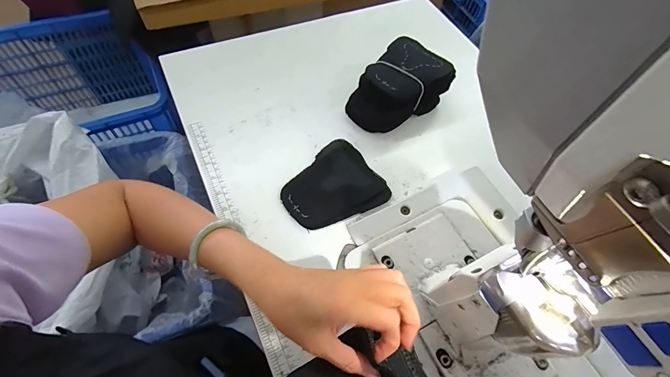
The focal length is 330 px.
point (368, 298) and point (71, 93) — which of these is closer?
point (368, 298)

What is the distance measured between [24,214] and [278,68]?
1.618 ft

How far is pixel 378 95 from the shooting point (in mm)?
466

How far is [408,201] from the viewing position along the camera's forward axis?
17.08 inches

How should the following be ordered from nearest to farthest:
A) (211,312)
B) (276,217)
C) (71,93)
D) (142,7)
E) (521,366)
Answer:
(521,366), (276,217), (211,312), (142,7), (71,93)

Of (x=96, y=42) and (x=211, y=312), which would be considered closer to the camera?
(x=211, y=312)

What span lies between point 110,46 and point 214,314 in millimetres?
938

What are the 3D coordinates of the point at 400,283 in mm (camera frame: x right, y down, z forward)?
(54, 78, 272)

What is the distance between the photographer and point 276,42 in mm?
615

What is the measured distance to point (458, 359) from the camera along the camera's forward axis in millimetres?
338

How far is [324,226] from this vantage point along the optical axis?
421 millimetres

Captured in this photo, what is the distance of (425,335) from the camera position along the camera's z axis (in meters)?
0.351

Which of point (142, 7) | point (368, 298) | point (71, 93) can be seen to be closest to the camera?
point (368, 298)

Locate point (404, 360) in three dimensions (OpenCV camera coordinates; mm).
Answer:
(61, 152, 292)

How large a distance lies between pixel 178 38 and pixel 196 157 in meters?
0.379

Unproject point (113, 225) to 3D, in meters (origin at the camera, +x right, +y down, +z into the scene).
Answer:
(-0.230, 0.039, 0.345)

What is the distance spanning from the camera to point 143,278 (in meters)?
0.707

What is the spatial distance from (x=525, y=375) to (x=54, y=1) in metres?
1.339

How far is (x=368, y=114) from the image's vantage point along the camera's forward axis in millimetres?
484

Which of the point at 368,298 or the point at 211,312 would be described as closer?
the point at 368,298

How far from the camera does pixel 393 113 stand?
0.475 m

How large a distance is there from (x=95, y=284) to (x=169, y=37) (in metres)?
0.489
